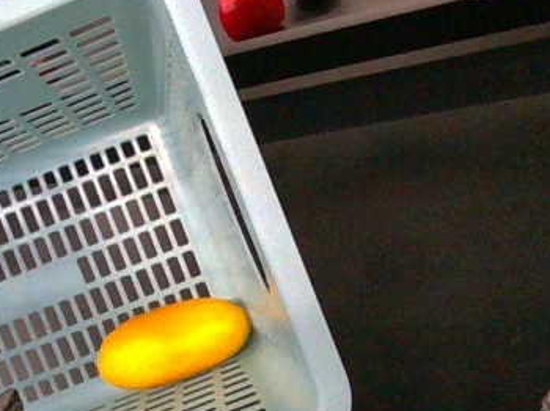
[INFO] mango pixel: (172, 342)
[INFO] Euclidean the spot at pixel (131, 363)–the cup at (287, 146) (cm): cup not found
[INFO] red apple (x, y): (250, 5)
